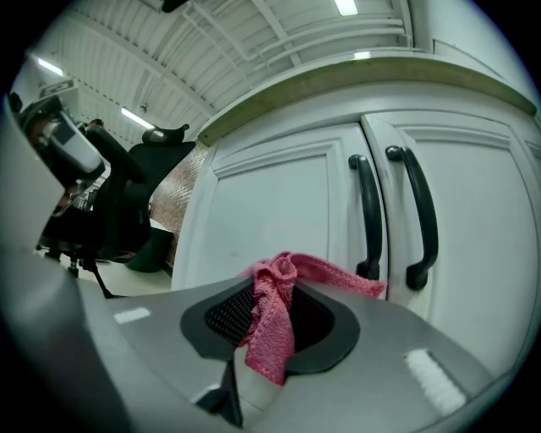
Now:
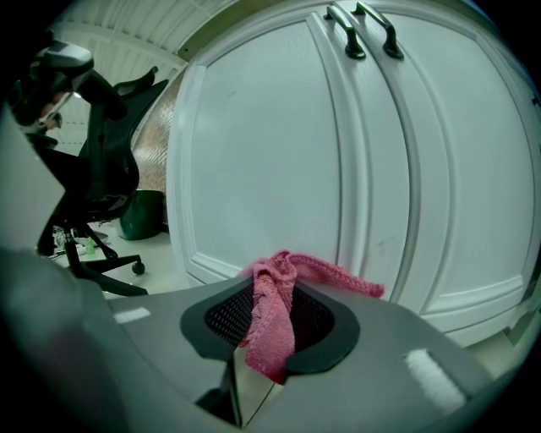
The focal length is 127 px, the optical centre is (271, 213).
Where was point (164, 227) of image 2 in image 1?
[167, 266]
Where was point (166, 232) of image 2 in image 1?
[168, 273]
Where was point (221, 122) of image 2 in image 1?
hidden
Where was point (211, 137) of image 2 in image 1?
hidden
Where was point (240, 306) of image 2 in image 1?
on the gripper
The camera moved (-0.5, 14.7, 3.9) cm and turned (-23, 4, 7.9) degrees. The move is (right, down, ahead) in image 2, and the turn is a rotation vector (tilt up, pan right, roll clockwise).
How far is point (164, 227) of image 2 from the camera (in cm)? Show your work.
Match in image 1: (167, 266)
Lens distortion: too large to triangulate
Depth by eye ≈ 138.2 cm
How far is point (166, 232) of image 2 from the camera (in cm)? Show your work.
Match in image 1: (168, 273)
Lens distortion: too large to triangulate
Depth by eye ≈ 136.9 cm
